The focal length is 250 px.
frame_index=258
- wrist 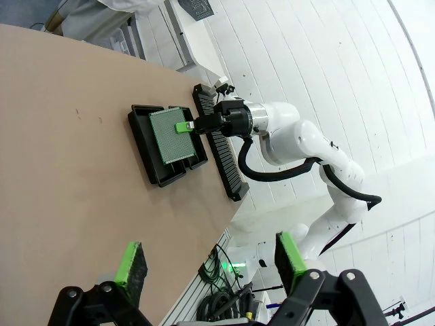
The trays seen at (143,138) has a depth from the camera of 20 in.
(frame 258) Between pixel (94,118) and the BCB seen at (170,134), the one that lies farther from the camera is the BCB seen at (170,134).
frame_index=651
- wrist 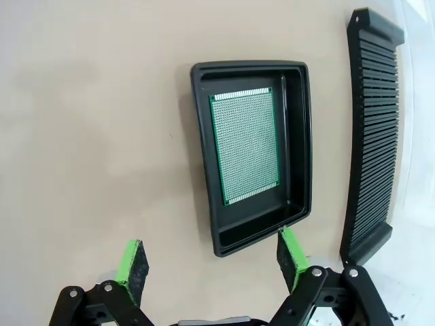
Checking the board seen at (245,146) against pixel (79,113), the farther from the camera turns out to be the board seen at (245,146).
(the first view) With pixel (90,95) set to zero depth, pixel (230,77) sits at 64 in.
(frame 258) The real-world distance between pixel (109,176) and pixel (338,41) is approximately 82 in.
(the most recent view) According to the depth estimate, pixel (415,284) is 46 in from the camera.
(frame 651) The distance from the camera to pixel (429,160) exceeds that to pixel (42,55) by 36 in.
